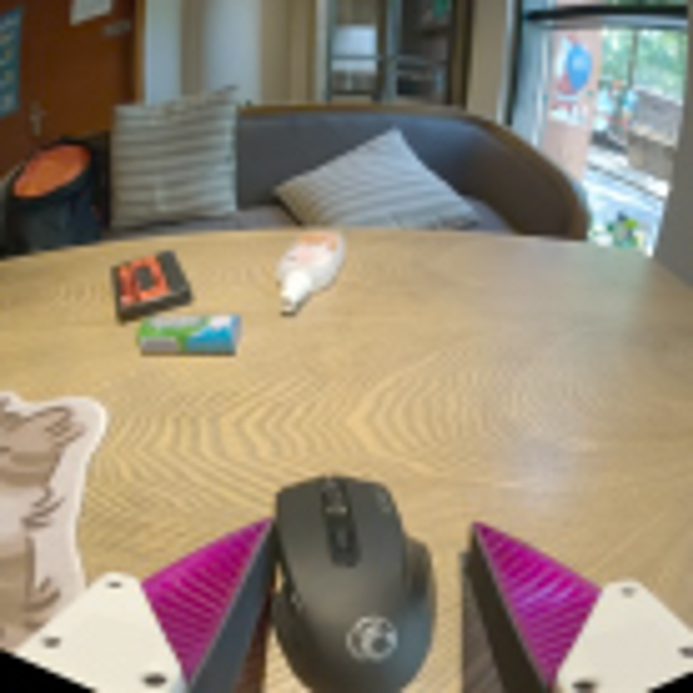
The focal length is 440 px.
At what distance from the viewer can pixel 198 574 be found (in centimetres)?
11.2

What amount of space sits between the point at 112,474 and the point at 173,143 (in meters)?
1.236

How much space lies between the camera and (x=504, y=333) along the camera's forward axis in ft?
1.241

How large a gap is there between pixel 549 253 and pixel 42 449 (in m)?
0.617

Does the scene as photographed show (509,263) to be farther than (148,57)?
No

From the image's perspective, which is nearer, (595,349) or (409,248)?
(595,349)

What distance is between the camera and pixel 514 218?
1223 millimetres

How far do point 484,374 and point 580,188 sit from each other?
3.284 feet

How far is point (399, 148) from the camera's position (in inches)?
50.66

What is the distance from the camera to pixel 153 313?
396mm

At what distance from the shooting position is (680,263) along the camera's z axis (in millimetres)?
880

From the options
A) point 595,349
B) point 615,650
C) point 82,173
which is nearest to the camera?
point 615,650

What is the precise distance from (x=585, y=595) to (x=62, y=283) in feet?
1.924

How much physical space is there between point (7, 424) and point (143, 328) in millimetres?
146

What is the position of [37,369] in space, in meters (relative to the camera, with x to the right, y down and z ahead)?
(-0.282, 0.016, 0.325)

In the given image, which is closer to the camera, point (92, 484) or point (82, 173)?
point (92, 484)

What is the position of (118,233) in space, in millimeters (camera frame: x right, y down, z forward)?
(-730, -366, 1233)

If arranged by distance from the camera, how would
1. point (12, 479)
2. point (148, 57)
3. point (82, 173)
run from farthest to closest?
point (148, 57)
point (82, 173)
point (12, 479)

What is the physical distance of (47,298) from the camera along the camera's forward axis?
0.437 meters

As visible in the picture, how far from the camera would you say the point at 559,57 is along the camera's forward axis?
145.0 centimetres

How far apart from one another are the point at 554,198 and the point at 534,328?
0.888 metres

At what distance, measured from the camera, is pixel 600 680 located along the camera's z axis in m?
0.055

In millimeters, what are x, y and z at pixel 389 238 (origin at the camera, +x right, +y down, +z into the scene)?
(54, -141, 561)
